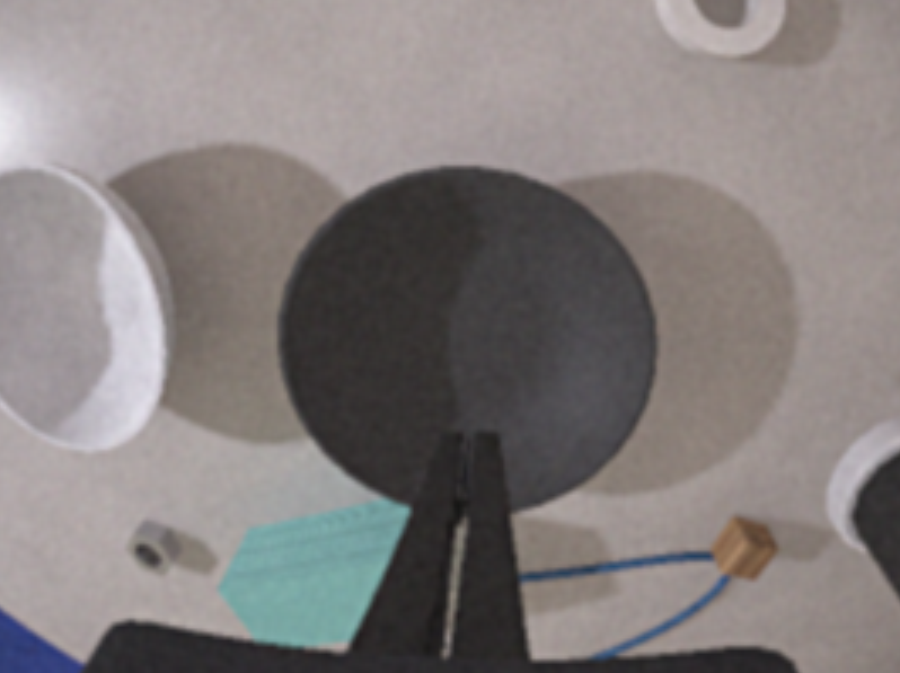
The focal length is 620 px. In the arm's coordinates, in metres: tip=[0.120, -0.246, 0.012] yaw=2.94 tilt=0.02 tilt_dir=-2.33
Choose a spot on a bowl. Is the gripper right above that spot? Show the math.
Bowl: at (468, 333)
Going straight down, the gripper lands at: (483, 323)
Error right in the picture ≈ -0.007 m
Error up in the picture ≈ -0.006 m
Picture right, in the arm's axes = (cos(yaw), sin(yaw)) = (cos(2.94), sin(2.94)) = (-0.980, 0.200)
Picture up, in the arm's axes = (-sin(yaw), cos(yaw)) = (-0.200, -0.980)
Move = error right * picture right + error up * picture up = -0.007 * (-0.980, 0.200) + (-0.006) * (-0.200, -0.980) = (0.008, 0.004) m
Goal = tip + move = (0.120, -0.246) + (0.008, 0.004) = (0.128, -0.242) m
Length of the move = sqrt(0.008^2 + 0.004^2) = 0.009 m
Lined up (within 0.02 m)? 0.009 < 0.02, so yes
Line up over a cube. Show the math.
Cube: at (742, 549)
Going straight down, the gripper lands at: (483, 323)
Error right in the picture ≈ 0.141 m
Error up in the picture ≈ -0.129 m
Picture right, in the arm's axes = (cos(yaw), sin(yaw)) = (cos(2.94), sin(2.94)) = (-0.980, 0.200)
Picture up, in the arm's axes = (-sin(yaw), cos(yaw)) = (-0.200, -0.980)
Move = error right * picture right + error up * picture up = 0.141 * (-0.980, 0.200) + (-0.129) * (-0.200, -0.980) = (-0.112, 0.155) m
Goal = tip + move = (0.120, -0.246) + (-0.112, 0.155) = (0.008, -0.091) m
Length of the move = sqrt((-0.112)^2 + 0.155^2) = 0.191 m
Lined up already (within 0.02 m)? 0.191 >= 0.02, so no
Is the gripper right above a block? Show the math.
Block: at (312, 573)
Going straight down, the gripper lands at: (483, 323)
Error right in the picture ≈ -0.088 m
Error up in the picture ≈ -0.115 m
Picture right, in the arm's axes = (cos(yaw), sin(yaw)) = (cos(2.94), sin(2.94)) = (-0.980, 0.200)
Picture up, in the arm's axes = (-sin(yaw), cos(yaw)) = (-0.200, -0.980)
Move = error right * picture right + error up * picture up = -0.088 * (-0.980, 0.200) + (-0.115) * (-0.200, -0.980) = (0.109, 0.095) m
Goal = tip + move = (0.120, -0.246) + (0.109, 0.095) = (0.229, -0.151) m
Length of the move = sqrt(0.109^2 + 0.095^2) = 0.145 m
Lined up (within 0.02 m)? 0.145 >= 0.02, so no
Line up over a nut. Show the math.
Nut: at (160, 539)
Going straight down, the gripper lands at: (483, 323)
Error right in the picture ≈ -0.209 m
Error up in the picture ≈ -0.142 m
Picture right, in the arm's axes = (cos(yaw), sin(yaw)) = (cos(2.94), sin(2.94)) = (-0.980, 0.200)
Picture up, in the arm's axes = (-sin(yaw), cos(yaw)) = (-0.200, -0.980)
Move = error right * picture right + error up * picture up = -0.209 * (-0.980, 0.200) + (-0.142) * (-0.200, -0.980) = (0.233, 0.097) m
Goal = tip + move = (0.120, -0.246) + (0.233, 0.097) = (0.353, -0.149) m
Length of the move = sqrt(0.233^2 + 0.097^2) = 0.252 m
Lined up already (within 0.02 m)? 0.252 >= 0.02, so no
